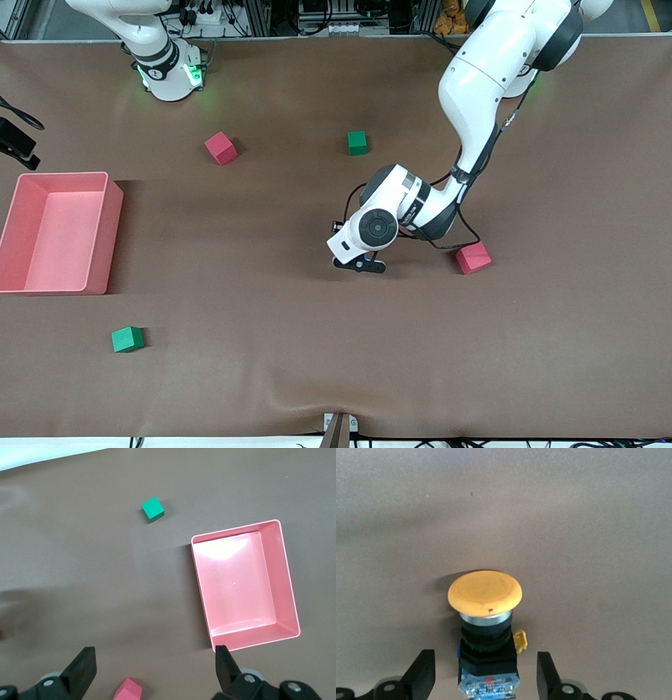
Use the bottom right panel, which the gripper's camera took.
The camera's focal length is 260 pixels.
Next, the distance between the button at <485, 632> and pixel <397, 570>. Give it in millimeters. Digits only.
60
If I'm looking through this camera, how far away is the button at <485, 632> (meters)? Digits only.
0.13
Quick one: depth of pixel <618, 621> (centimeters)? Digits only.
18
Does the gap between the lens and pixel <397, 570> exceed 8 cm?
Yes
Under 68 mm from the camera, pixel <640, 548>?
No
